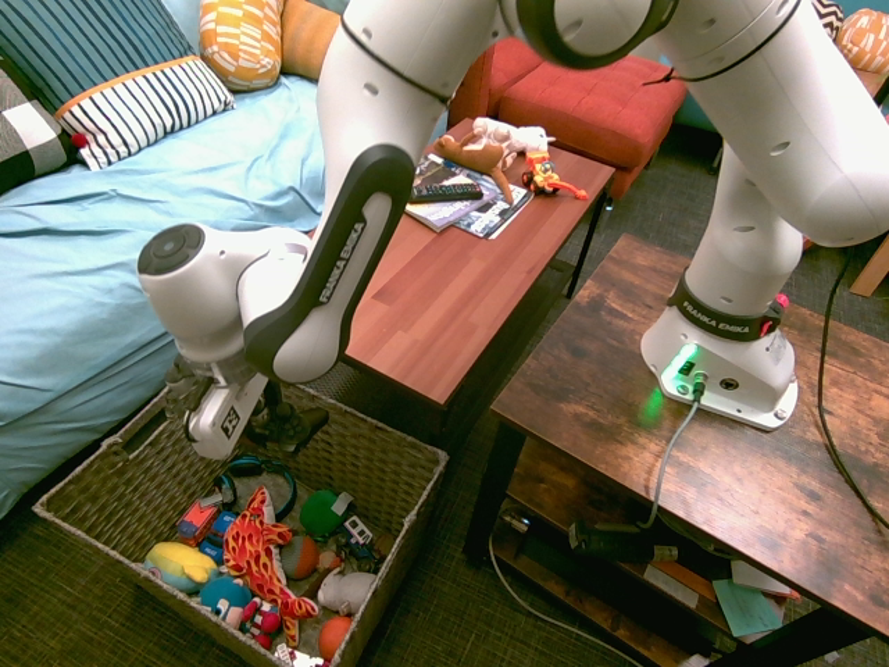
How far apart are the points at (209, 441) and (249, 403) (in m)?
0.08
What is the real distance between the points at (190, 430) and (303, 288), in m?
0.24
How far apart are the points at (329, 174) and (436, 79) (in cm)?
11.6
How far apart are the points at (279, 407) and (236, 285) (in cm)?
27.4
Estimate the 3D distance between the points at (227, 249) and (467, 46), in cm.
29.3
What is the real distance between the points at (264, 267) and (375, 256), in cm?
13.1
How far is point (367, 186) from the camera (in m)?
0.45
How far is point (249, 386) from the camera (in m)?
0.68
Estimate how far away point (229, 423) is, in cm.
64.5
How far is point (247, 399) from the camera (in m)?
0.68
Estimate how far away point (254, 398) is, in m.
0.69
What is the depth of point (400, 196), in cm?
46.8
